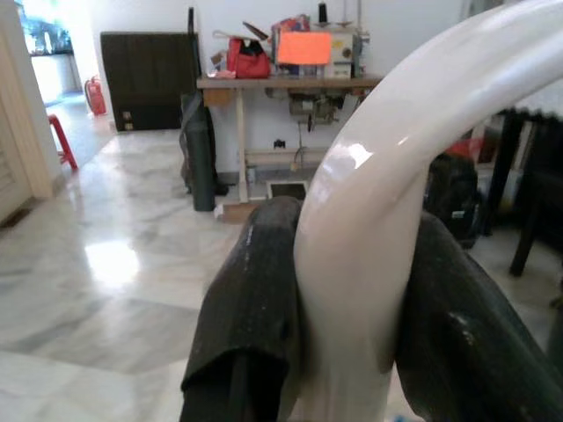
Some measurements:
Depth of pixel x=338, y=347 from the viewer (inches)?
Roughly 2.6 inches.
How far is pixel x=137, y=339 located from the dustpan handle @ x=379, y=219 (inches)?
~44.9 inches
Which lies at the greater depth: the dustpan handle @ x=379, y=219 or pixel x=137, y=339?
pixel x=137, y=339
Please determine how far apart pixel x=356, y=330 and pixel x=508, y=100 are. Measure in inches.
About 2.0 inches.
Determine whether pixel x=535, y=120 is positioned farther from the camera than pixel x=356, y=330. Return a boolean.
True
